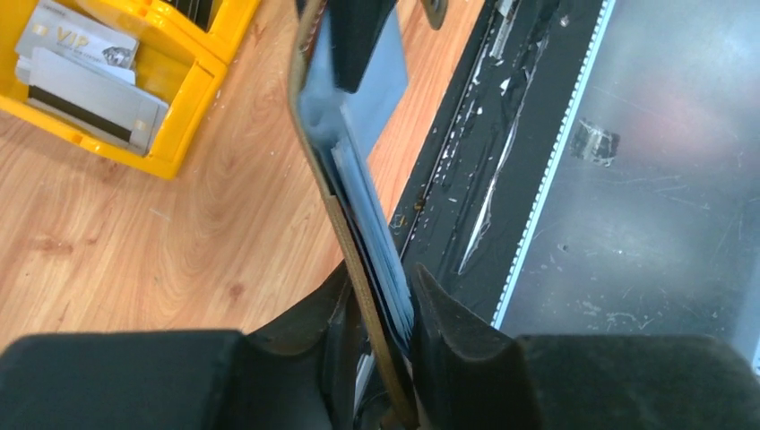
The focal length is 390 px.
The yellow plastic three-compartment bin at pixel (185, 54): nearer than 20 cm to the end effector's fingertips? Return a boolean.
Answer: False
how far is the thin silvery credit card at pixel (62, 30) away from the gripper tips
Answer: 39.5 cm
